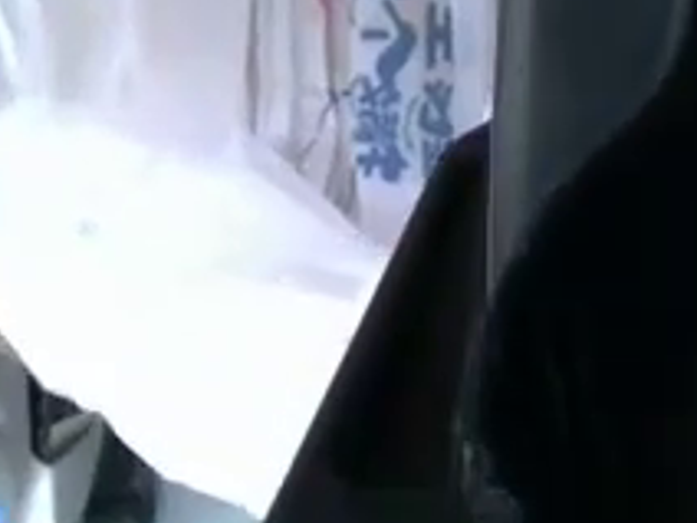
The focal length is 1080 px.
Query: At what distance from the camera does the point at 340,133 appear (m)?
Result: It's about 0.389 meters away.
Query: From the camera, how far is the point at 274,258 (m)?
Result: About 0.302 meters.
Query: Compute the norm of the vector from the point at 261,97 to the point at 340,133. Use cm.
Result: Around 4.1 centimeters.
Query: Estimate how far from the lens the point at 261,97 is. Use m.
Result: The point at 261,97 sits about 0.414 meters away.
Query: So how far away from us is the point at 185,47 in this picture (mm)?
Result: About 420 millimeters from the camera.
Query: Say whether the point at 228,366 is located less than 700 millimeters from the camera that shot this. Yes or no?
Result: yes
